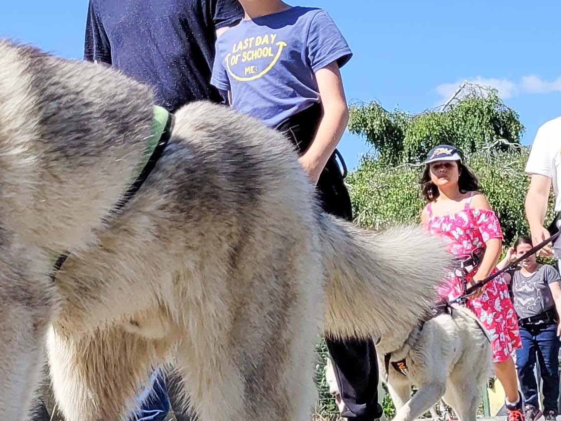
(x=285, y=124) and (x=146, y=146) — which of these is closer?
(x=146, y=146)

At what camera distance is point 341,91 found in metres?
4.97

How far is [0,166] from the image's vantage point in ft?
8.71

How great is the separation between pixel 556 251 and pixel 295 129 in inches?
153

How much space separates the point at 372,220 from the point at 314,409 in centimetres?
2257

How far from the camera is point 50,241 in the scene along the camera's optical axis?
280cm

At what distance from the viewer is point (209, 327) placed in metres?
3.34

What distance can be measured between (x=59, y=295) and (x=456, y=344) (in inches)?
228

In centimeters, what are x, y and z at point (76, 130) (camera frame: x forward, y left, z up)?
(292, 48, 19)

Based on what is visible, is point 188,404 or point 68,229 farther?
point 188,404

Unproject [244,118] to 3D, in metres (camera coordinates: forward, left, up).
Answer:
(3.74, 0.11, 0.27)

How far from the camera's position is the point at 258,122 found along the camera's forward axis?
12.6 ft

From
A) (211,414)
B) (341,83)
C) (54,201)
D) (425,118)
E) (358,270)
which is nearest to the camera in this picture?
(54,201)

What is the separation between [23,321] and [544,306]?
33.9ft

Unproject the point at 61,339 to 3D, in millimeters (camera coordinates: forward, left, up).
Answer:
(3412, 607, -364)

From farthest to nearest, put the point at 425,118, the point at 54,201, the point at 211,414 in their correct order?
the point at 425,118, the point at 211,414, the point at 54,201

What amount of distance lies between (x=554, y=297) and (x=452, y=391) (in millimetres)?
3843

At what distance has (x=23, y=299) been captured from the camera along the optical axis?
257cm

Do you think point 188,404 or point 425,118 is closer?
point 188,404

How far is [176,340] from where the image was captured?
3442mm

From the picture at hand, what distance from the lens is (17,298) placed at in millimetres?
2555

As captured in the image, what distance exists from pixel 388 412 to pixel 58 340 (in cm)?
1591

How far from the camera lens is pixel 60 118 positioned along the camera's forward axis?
290cm
